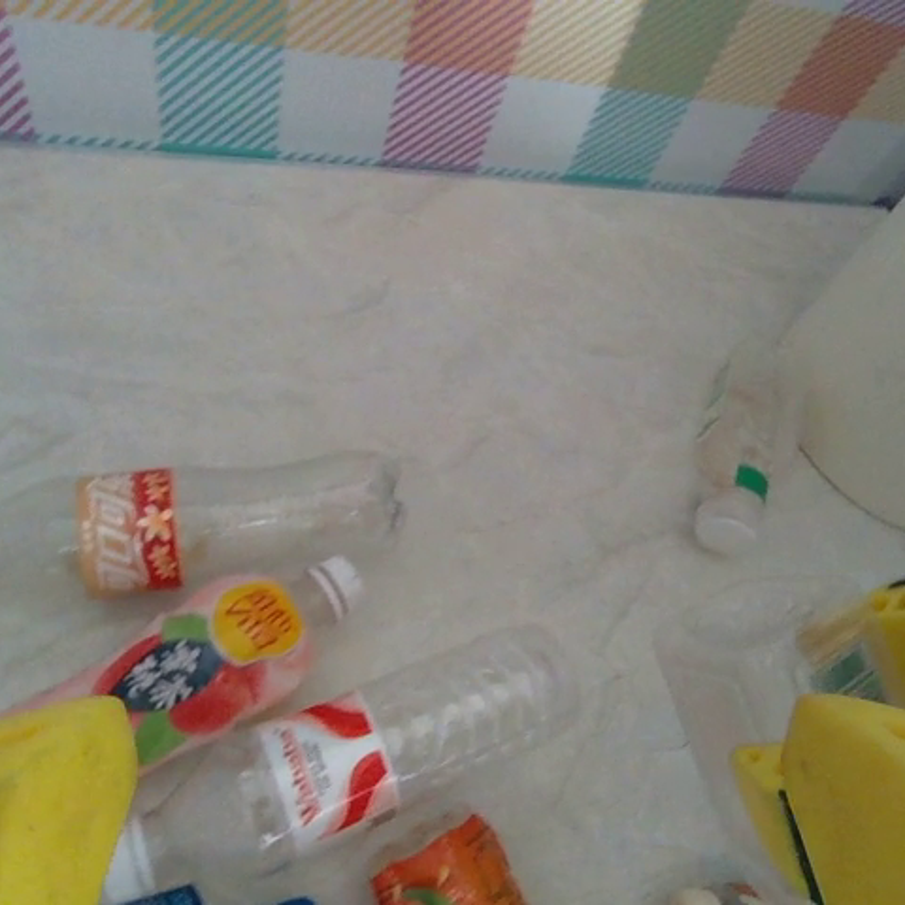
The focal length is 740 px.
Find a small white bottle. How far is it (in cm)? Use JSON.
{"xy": [751, 419], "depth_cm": 51.4}
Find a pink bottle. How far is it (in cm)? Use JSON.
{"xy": [227, 655], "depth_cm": 32.4}
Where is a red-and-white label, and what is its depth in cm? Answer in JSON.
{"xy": [327, 758], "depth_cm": 31.8}
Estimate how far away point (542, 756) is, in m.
0.41
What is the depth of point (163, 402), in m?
0.45
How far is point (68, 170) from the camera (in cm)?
52.0
